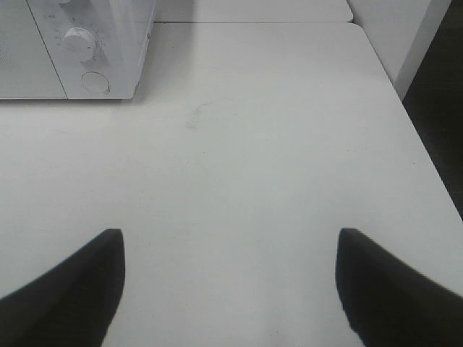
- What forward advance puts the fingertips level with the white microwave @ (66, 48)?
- Close to 14.1 in.
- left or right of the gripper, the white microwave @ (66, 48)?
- I'm going with left.
